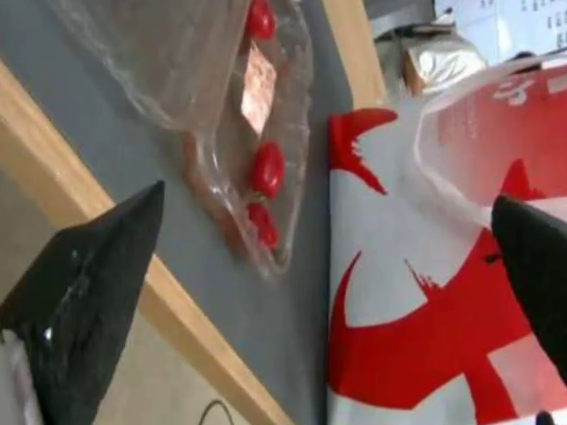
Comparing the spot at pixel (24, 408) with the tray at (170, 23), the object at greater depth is the tray at (170, 23).
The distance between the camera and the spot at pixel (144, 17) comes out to 0.230 meters.
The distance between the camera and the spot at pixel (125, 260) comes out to 0.103 meters.
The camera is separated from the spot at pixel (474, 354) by 0.313 meters.
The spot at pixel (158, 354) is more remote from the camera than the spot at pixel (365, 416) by 0.816 meters.
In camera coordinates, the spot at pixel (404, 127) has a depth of 0.430 meters.
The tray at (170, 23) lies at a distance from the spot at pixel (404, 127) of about 0.262 meters.
